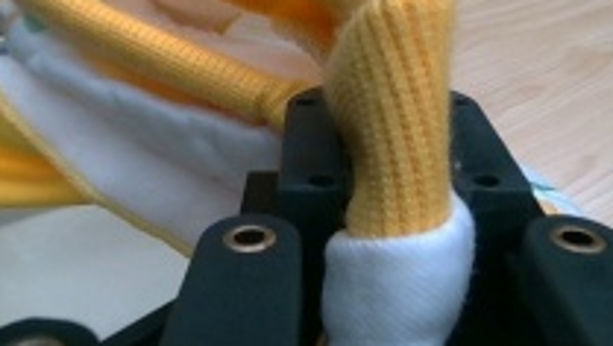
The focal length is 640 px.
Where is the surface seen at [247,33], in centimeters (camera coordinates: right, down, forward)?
(-1.2, -3.0, 13.4)

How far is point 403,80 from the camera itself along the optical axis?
0.244ft

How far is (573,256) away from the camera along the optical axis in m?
0.071

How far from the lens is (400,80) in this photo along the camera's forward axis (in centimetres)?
7.4

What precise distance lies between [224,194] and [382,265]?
0.073 meters

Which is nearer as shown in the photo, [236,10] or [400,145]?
[400,145]

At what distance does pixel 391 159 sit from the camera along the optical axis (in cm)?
7.6

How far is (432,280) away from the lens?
75mm

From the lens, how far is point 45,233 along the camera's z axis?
313mm

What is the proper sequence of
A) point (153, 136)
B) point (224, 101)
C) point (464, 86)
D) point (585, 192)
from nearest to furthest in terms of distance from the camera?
point (224, 101)
point (153, 136)
point (585, 192)
point (464, 86)

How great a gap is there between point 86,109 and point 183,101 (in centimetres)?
3.2

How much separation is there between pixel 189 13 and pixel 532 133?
283 mm

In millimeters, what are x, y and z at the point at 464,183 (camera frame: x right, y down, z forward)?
(21, 1, 83)

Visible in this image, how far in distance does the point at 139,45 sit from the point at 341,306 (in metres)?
0.070

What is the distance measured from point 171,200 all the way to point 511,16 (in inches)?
14.09

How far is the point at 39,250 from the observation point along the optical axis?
1.009 feet

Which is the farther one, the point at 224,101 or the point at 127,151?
the point at 127,151

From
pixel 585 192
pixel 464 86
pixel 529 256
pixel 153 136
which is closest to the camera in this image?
pixel 529 256

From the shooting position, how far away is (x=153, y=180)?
0.484 feet

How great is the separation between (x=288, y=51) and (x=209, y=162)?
29mm

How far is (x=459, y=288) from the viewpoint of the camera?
7.7 cm

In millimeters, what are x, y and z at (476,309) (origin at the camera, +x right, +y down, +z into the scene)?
(22, 17, 84)

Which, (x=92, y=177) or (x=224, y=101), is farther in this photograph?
(x=92, y=177)
